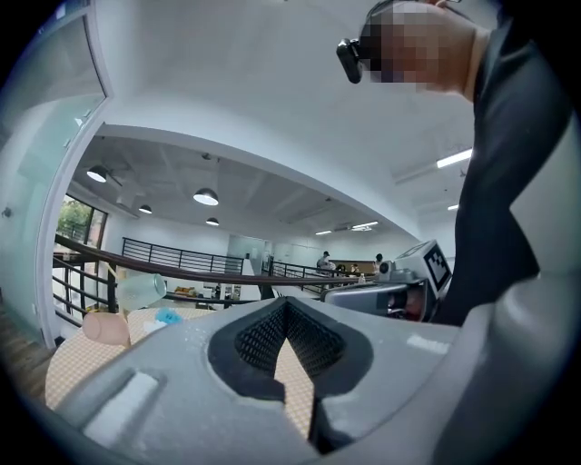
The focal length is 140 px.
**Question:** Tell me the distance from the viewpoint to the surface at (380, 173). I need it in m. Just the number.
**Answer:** 2.757

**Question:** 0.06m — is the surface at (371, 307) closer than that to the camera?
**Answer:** No.

